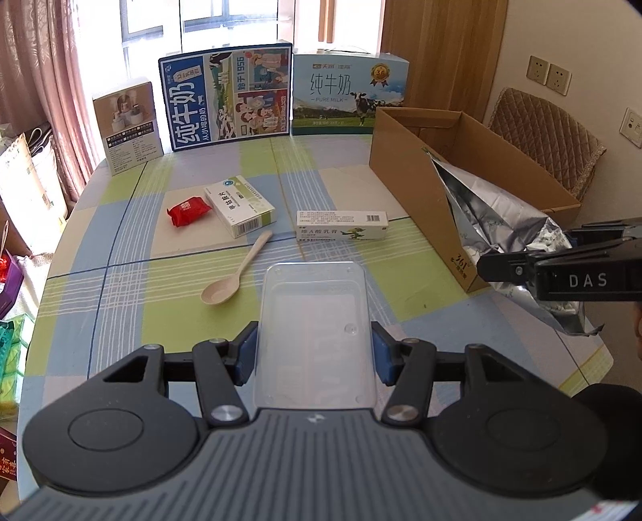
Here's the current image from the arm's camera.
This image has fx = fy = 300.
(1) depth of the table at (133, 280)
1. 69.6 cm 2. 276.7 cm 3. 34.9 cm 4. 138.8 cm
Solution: 3. 34.9 cm
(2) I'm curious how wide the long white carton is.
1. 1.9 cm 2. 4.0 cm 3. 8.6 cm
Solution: 2. 4.0 cm
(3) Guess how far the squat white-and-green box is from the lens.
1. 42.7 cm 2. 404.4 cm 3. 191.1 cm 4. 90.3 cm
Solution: 1. 42.7 cm
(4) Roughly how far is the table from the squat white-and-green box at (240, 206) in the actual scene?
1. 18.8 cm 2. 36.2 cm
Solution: 1. 18.8 cm
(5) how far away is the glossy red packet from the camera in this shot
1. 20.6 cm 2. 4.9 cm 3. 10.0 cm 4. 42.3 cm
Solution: 4. 42.3 cm
